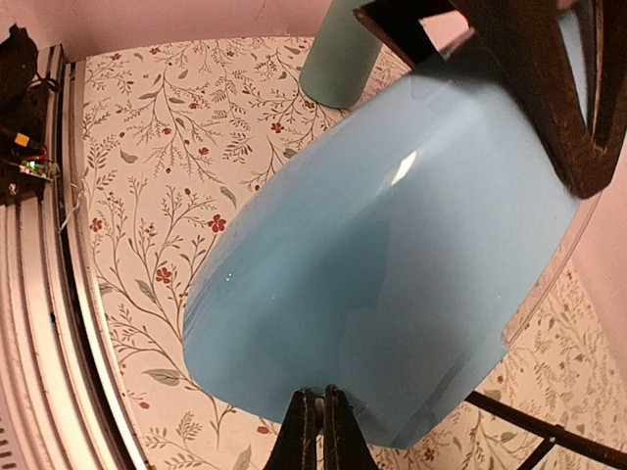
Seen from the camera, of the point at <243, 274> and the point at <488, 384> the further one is the point at <488, 384>.
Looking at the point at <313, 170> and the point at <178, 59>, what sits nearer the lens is the point at <313, 170>.
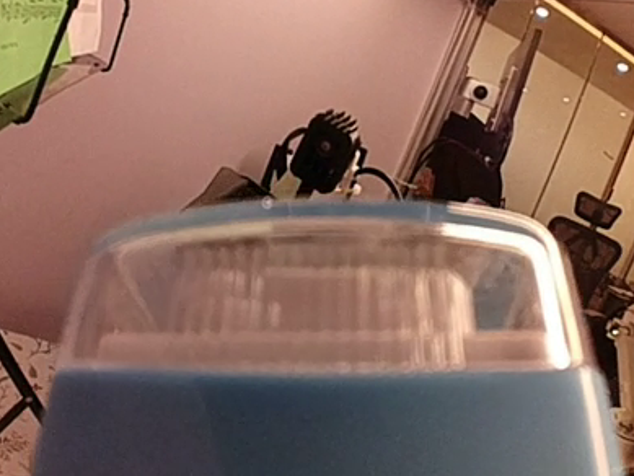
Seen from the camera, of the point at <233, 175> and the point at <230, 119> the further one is the point at <230, 119>.
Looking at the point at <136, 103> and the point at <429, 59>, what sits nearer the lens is the point at <136, 103>.
